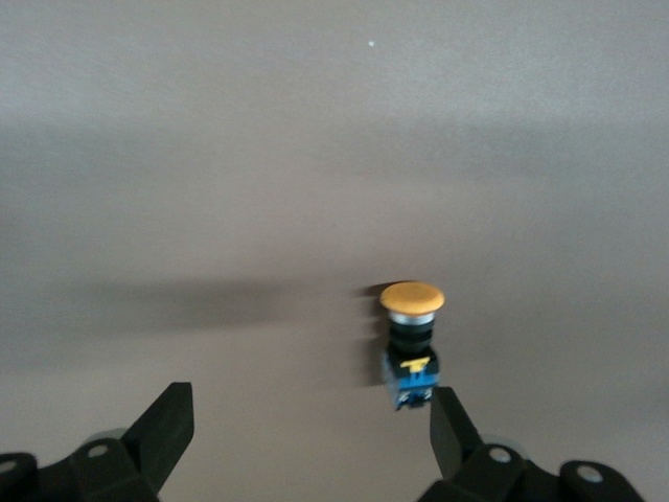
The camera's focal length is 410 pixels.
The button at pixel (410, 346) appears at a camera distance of 25.3 centimetres.
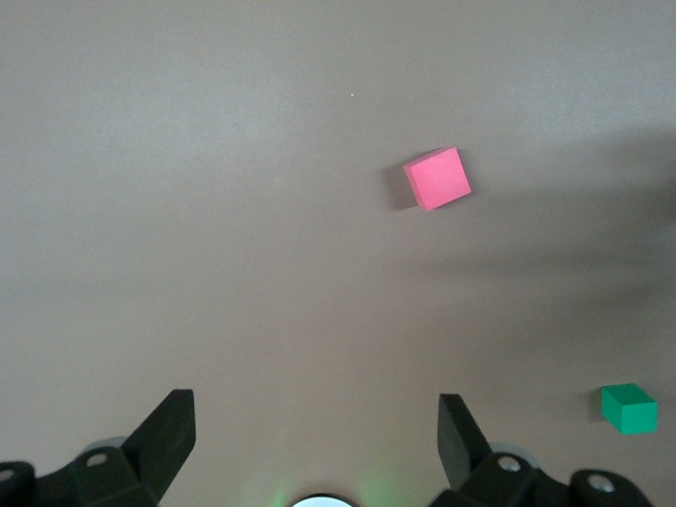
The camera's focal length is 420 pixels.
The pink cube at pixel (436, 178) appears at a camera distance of 50.6 centimetres.
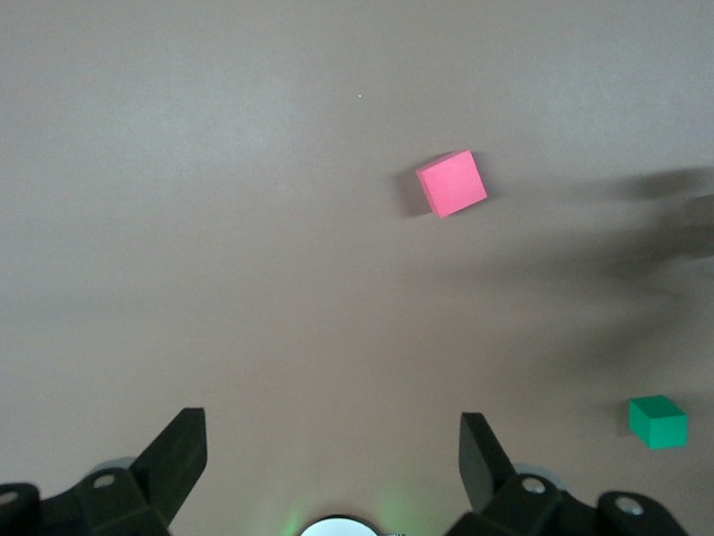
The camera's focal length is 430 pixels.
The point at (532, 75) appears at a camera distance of 52.0 centimetres.
